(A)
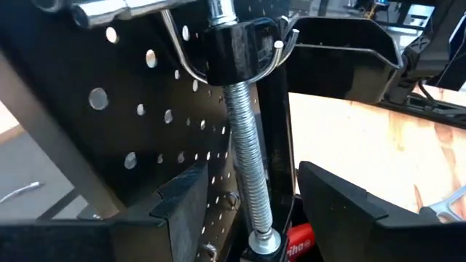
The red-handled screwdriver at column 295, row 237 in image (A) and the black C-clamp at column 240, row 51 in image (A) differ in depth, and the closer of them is the black C-clamp.
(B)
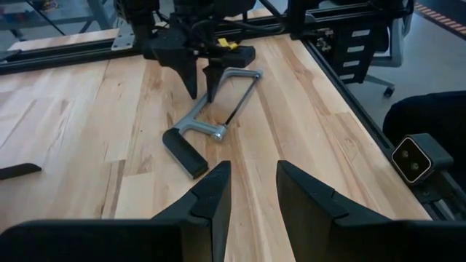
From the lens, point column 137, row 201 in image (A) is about 8.7 centimeters away.
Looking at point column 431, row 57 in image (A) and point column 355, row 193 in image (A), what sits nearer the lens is point column 355, row 193 in image (A).
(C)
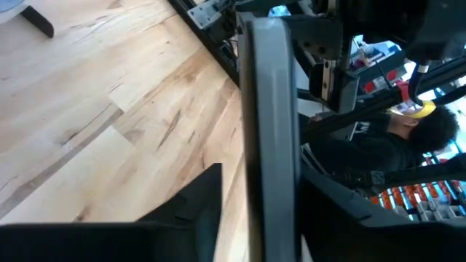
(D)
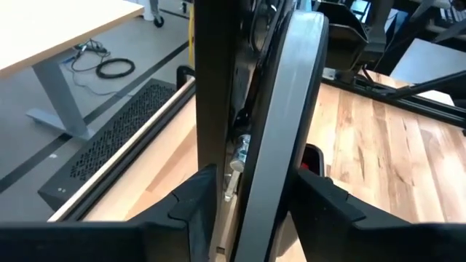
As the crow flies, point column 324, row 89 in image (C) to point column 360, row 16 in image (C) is 6.9 centimeters.
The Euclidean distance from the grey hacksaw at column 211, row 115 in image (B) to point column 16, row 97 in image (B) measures 42.7 centimeters.
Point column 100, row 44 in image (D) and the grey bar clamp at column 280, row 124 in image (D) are 259.6 centimeters apart.
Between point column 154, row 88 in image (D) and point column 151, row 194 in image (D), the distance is 66.3 centimeters.
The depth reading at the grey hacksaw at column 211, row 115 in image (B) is 40.4 centimeters.
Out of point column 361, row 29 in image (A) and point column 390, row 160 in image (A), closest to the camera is point column 361, row 29 in image (A).
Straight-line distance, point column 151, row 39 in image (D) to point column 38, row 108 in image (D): 124.7 centimeters.
